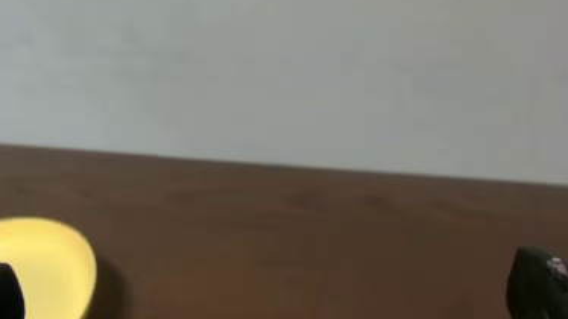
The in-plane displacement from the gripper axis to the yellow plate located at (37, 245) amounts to 0.177 meters to the left and 0.193 meters down.
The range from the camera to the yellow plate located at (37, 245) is 0.404 meters.
